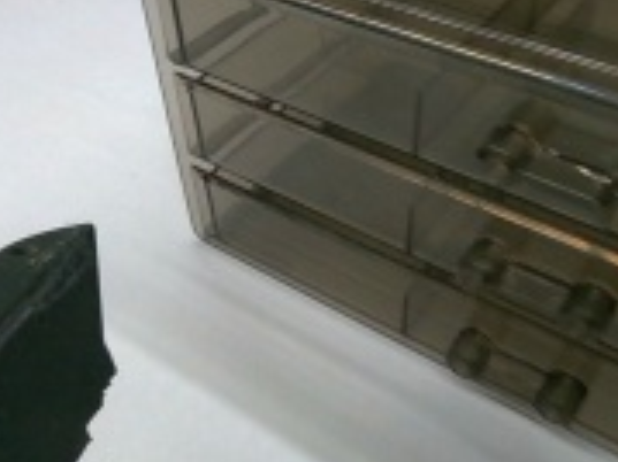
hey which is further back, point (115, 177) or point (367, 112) point (115, 177)
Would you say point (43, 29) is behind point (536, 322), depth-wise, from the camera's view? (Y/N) Y
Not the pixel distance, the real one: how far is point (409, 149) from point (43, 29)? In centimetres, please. 25.4
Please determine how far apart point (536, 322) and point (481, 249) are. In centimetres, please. 2.6
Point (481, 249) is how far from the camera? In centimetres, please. 17.5
